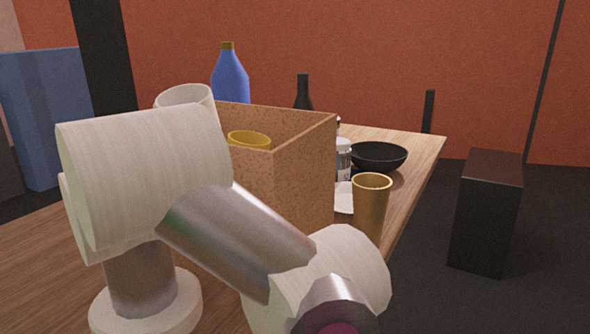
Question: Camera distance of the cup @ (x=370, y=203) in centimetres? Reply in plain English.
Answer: The camera depth at the cup @ (x=370, y=203) is 60.1 centimeters.

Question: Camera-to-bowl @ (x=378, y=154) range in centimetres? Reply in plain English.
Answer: The camera is separated from the bowl @ (x=378, y=154) by 98.1 centimeters.

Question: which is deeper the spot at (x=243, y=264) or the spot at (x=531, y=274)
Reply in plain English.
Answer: Of the spot at (x=243, y=264) and the spot at (x=531, y=274), the camera is farther from the spot at (x=531, y=274).

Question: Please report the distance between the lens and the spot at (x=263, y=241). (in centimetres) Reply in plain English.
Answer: From the look of it, the spot at (x=263, y=241) is 31.2 centimeters from the camera.

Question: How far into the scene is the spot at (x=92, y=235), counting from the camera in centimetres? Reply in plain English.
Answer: The range from the camera to the spot at (x=92, y=235) is 26.4 centimeters.

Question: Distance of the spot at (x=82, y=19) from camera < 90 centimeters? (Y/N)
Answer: N

